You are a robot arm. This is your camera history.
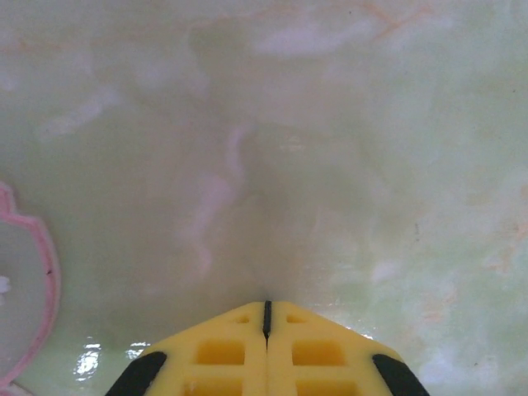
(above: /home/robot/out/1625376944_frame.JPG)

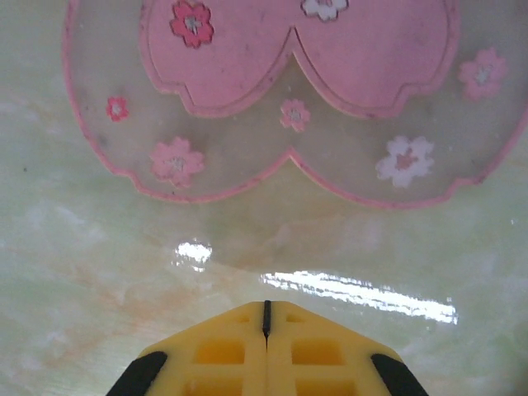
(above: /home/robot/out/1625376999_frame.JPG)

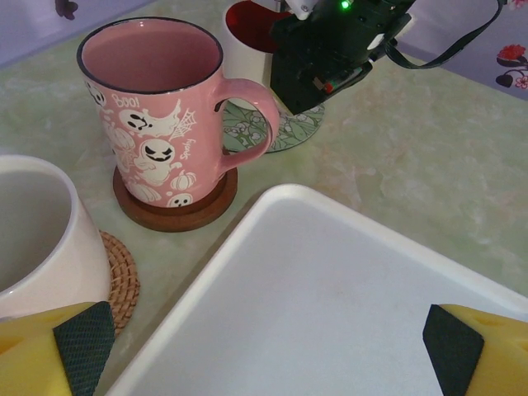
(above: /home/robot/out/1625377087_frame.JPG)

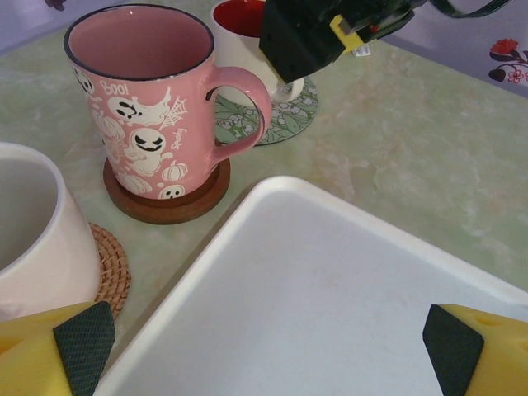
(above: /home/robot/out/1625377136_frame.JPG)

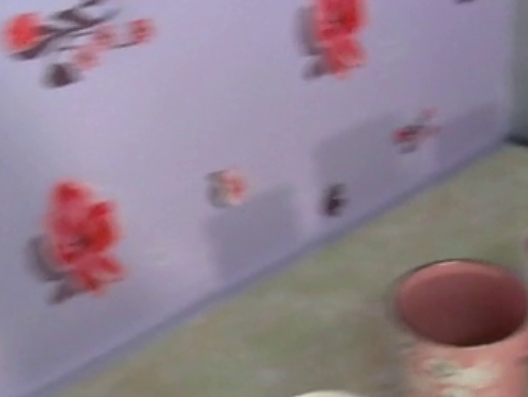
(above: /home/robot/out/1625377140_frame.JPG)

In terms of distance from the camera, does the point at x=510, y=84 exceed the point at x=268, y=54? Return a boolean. true
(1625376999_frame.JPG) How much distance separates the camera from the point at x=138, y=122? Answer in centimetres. 9.0 cm
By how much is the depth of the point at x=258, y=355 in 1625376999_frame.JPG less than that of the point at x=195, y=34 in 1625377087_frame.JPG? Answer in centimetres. 16.1 cm
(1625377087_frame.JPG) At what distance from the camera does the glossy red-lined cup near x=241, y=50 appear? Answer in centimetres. 29.9 cm
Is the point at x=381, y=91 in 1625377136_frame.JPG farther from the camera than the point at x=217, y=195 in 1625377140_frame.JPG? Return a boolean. false
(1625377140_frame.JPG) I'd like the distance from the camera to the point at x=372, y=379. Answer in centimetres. 52.7 cm
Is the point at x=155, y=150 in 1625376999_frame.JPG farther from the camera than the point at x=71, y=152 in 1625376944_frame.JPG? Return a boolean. true
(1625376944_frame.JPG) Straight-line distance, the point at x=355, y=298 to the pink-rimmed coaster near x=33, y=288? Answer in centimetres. 8.6 cm
